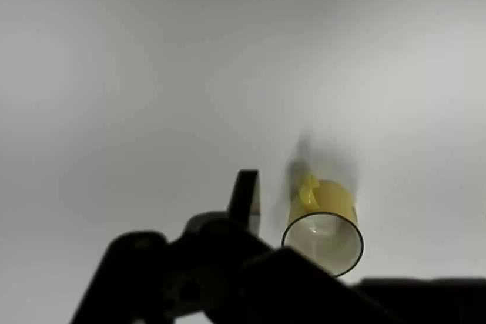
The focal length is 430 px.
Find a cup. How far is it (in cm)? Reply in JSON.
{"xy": [321, 233], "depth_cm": 58.5}
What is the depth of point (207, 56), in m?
0.513
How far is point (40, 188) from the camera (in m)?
0.608
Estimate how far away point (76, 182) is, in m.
0.599
